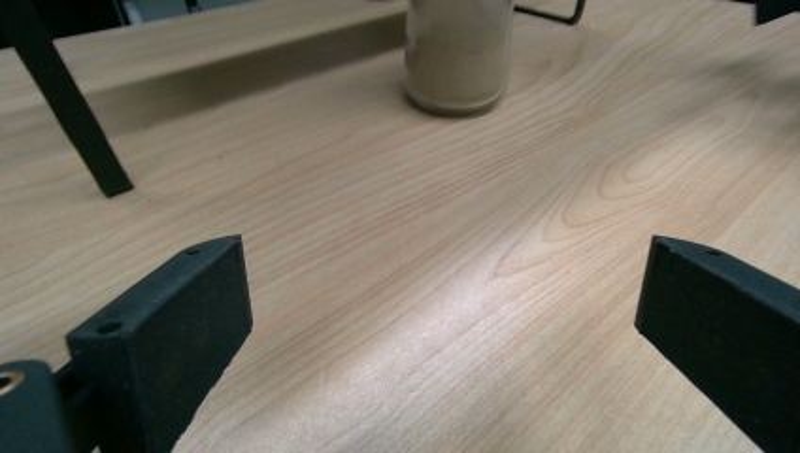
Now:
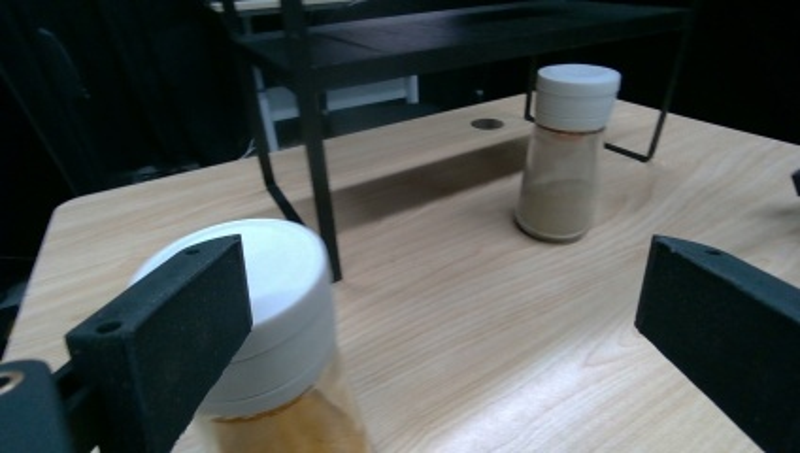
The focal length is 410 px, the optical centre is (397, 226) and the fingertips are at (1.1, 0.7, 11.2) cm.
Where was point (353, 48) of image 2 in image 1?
out of view
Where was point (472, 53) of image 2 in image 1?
out of view
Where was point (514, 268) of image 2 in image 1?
[398, 153]
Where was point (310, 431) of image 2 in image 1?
out of view
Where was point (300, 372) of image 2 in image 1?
out of view
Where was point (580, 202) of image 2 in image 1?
[488, 55]
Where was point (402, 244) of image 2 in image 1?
[240, 134]
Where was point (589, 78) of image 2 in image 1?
out of view
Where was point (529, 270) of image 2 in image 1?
[420, 153]
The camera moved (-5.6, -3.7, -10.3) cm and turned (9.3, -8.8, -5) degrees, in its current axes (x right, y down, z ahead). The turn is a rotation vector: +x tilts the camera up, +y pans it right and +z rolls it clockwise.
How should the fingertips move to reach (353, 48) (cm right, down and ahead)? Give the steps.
Same point in image 1: out of view, so can't triangulate
Depth ~ 28.1 cm
Right of the camera = (x - centre x) * depth / focal length = (353 - 397) * 28.1 / 410 = -3.0 cm
Down from the camera = (y - centre y) * depth / focal length = (48 - 226) * 28.1 / 410 = -12.2 cm
From the fingertips = (right, down, depth) - fingertips = (-3.0, -12.2, 28.1) - (1.1, 0.7, 11.2) = (-4.1, -12.9, 16.9) cm
If I closed now, would that point be between the fingertips? no
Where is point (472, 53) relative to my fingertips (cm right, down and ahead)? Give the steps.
Same point in image 1: out of view, so can't triangulate
Depth ~ 28.5 cm
Right of the camera = (x - centre x) * depth / focal length = (472 - 397) * 28.5 / 410 = 5.2 cm
Down from the camera = (y - centre y) * depth / focal length = (53 - 226) * 28.5 / 410 = -12.0 cm
From the fingertips = (right, down, depth) - fingertips = (5.2, -12.0, 28.5) - (1.1, 0.7, 11.2) = (4.1, -12.7, 17.3) cm
If I closed now, would that point be between the fingertips? no
